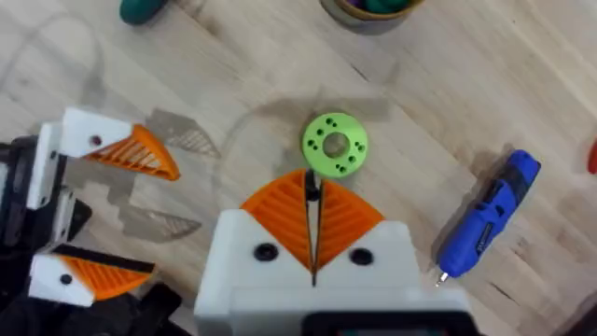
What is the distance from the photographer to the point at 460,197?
0.508 m

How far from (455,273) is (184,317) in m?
0.398

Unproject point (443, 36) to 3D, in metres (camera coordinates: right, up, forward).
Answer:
(0.195, 0.174, 0.471)

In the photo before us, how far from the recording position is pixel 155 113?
455 millimetres

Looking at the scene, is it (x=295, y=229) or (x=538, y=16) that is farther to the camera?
(x=538, y=16)

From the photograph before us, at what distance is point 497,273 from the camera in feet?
1.749

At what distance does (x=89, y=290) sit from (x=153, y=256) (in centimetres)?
18.3

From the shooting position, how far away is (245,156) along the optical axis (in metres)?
0.473

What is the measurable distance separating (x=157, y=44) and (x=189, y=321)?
1.294 ft

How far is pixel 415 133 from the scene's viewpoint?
48.8cm

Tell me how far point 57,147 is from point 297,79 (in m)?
0.286

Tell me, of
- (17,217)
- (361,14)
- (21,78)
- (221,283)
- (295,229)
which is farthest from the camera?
(21,78)

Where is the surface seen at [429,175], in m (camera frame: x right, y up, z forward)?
(0.186, -0.019, 0.500)

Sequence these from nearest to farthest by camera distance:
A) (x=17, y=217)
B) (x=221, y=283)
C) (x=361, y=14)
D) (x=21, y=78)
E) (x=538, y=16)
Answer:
(x=221, y=283) < (x=17, y=217) < (x=361, y=14) < (x=21, y=78) < (x=538, y=16)

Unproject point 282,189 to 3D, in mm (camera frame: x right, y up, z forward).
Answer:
(-11, -14, 177)

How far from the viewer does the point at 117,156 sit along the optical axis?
0.964ft

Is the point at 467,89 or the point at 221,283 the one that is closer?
the point at 221,283

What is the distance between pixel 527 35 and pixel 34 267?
63.8 cm

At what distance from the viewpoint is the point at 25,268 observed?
294 millimetres

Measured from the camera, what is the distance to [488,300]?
539mm

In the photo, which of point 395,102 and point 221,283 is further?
point 395,102

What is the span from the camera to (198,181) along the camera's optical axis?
473 millimetres

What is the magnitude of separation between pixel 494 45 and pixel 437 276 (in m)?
0.350
